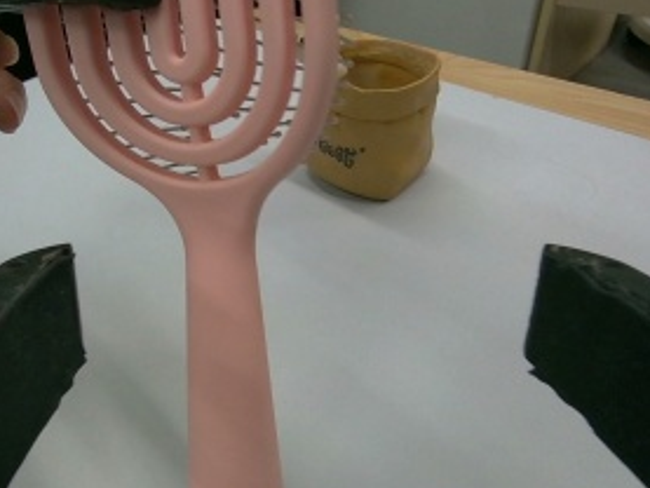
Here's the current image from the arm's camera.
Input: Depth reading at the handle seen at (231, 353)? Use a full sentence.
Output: From where the picture was taken, the handle seen at (231, 353) is about 0.129 m away.
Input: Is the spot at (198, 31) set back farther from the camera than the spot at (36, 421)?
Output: yep
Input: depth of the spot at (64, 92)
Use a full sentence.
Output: Measured from the camera, the spot at (64, 92) is 0.121 m away.
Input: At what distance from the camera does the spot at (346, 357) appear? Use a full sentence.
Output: The distance from the camera to the spot at (346, 357) is 0.245 m.
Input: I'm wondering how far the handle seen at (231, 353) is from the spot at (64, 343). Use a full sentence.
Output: The actual distance between the spot at (64, 343) and the handle seen at (231, 353) is close to 0.054 m.
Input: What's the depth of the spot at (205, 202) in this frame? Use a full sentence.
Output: The spot at (205, 202) is at a depth of 0.125 m.
